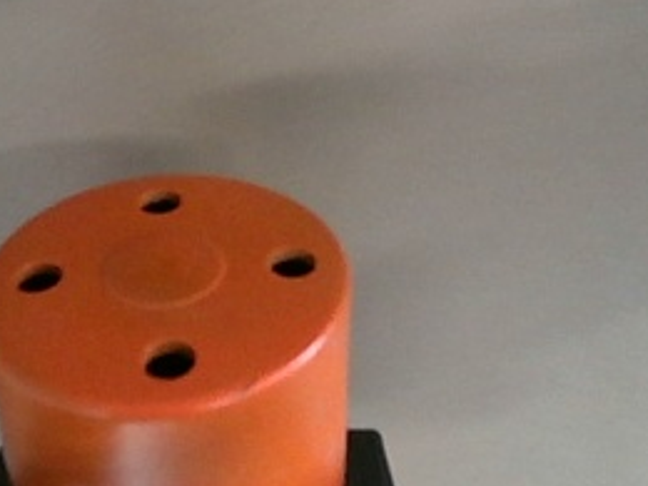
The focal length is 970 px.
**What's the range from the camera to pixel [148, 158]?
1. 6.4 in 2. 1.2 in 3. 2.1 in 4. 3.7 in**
1

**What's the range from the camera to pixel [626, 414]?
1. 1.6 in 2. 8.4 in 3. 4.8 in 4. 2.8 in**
2

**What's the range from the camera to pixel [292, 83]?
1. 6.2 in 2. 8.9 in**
1

